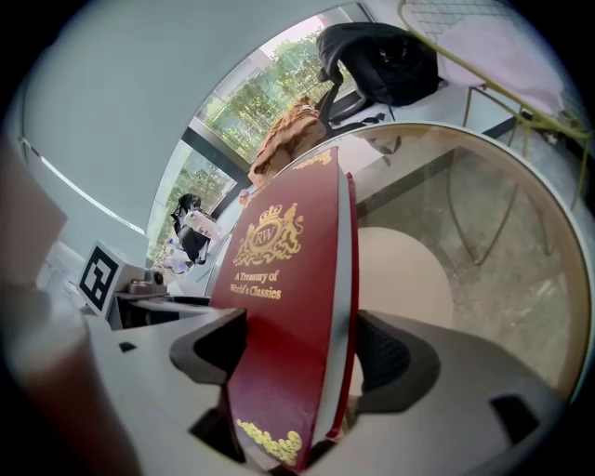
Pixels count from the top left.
What's the range from the camera to the spot at (x=262, y=223)?
Approx. 145 mm.

the depth at the book seen at (x=279, y=306)?
Approx. 102 mm.

When you look at this photo, can you tell me which of the two, the spot at (x=383, y=141) or the spot at (x=251, y=218), is positioned farther away from the camera that took it?
The spot at (x=383, y=141).

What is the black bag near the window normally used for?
It is normally used for carrying belongings.

For this image, is the spot at (x=337, y=239) less than 47 mm away from the camera?
No.

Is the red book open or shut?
The red book is shut.

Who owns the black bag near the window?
Can't tell from the photo.

